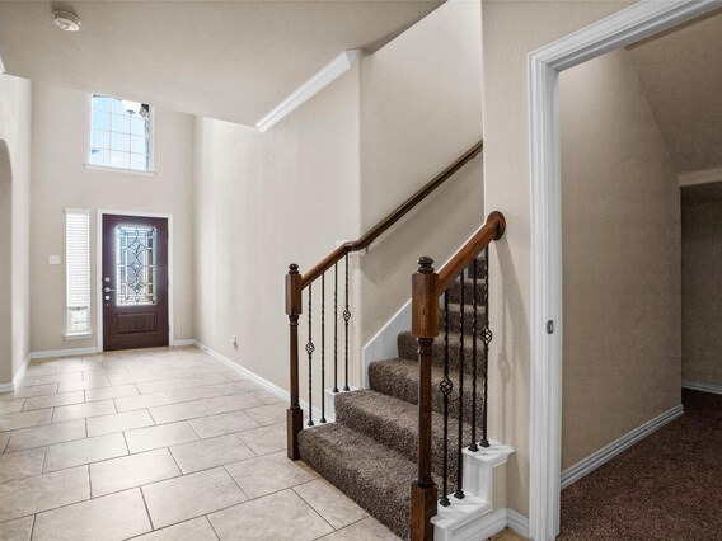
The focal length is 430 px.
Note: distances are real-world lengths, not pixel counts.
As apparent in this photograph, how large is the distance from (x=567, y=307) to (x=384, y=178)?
144cm

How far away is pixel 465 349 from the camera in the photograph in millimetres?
2547

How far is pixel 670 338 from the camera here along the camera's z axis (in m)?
3.20

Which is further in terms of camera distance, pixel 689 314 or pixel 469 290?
pixel 689 314

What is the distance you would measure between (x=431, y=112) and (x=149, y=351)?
5.23 metres

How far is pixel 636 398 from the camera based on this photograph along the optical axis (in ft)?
9.40

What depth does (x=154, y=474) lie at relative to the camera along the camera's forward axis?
2494mm

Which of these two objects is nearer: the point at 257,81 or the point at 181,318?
the point at 257,81

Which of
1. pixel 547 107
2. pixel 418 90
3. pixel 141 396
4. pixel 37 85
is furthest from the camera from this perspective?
pixel 37 85

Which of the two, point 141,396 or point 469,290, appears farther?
point 141,396

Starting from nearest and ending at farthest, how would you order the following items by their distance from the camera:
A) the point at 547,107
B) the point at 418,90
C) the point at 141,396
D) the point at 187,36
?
the point at 547,107 → the point at 187,36 → the point at 418,90 → the point at 141,396

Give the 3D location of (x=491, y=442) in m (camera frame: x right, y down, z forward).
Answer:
(0.61, 0.80, 2.02)

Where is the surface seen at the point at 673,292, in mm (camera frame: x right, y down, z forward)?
(2320, 165, 3245)

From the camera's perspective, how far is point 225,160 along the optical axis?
541cm

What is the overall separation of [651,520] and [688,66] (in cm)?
254

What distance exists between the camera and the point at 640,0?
1.55m

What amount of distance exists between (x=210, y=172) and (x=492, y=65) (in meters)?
4.81

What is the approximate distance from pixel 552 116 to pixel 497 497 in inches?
66.7

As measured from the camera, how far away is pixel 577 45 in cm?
173

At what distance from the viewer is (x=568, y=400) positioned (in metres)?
2.31

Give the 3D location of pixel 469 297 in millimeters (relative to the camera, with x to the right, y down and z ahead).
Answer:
(779, 196, 3115)

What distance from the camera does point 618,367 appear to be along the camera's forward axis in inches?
106

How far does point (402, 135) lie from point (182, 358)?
432 cm
